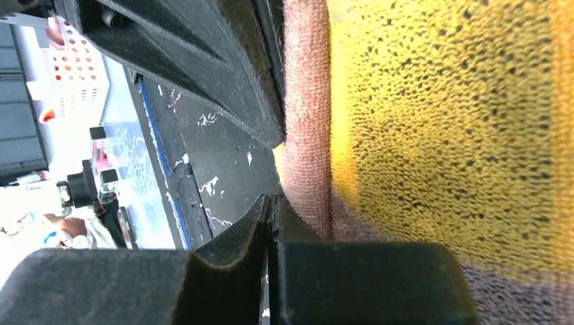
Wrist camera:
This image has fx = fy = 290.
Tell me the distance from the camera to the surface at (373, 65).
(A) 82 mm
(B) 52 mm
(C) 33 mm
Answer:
A
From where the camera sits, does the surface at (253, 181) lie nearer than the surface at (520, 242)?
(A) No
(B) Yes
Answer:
A
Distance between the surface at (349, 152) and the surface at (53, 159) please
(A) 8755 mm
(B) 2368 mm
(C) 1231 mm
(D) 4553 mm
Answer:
B
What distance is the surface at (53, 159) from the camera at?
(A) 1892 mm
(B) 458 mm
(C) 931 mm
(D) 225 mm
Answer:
A
